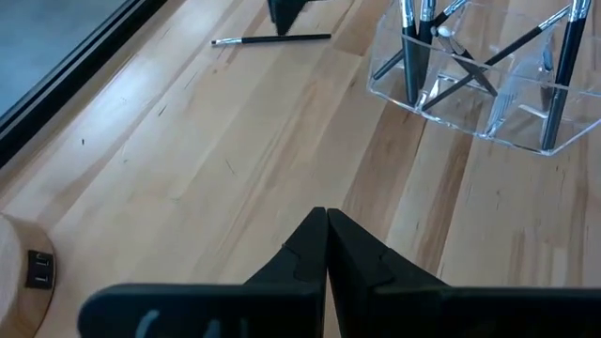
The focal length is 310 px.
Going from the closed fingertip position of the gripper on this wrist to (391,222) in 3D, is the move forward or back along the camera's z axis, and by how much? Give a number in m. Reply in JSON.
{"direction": "forward", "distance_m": 0.143}

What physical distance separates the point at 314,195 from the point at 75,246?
20.7 centimetres

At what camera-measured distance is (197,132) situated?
30.2cm

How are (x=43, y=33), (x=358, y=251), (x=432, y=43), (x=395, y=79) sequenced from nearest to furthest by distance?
(x=358, y=251) < (x=432, y=43) < (x=395, y=79) < (x=43, y=33)

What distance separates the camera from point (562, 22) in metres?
0.241

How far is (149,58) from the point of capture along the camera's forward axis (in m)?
0.352

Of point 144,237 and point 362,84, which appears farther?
point 362,84

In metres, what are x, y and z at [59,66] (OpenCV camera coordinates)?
(-0.268, -0.117, 0.332)

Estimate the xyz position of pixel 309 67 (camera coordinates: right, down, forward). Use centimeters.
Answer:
(0.7, -11.6, 33.5)

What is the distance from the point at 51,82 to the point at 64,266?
201 mm

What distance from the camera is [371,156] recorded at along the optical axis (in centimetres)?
28.2

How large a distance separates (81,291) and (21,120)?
0.618 feet

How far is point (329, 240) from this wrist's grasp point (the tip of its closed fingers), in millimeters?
25

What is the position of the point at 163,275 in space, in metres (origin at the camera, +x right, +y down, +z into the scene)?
(-0.111, 0.082, 0.241)

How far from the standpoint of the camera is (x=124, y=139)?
0.303 m

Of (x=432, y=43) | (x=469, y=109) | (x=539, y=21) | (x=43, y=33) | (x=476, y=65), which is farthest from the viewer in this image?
(x=43, y=33)

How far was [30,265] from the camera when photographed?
0.226 meters

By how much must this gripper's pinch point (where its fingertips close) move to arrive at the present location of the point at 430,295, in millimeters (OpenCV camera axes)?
(7, -3, -69)

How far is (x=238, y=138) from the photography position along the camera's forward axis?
298 mm

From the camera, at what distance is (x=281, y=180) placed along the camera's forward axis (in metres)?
0.275

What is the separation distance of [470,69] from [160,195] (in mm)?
296

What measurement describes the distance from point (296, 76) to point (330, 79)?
0.037 m

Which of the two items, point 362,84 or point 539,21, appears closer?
point 362,84

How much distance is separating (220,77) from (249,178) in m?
0.132

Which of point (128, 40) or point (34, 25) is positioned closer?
point (128, 40)

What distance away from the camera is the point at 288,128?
0.300 metres

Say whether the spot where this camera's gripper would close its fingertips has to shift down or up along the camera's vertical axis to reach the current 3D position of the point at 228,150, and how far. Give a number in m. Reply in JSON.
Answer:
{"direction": "up", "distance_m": 0.040}
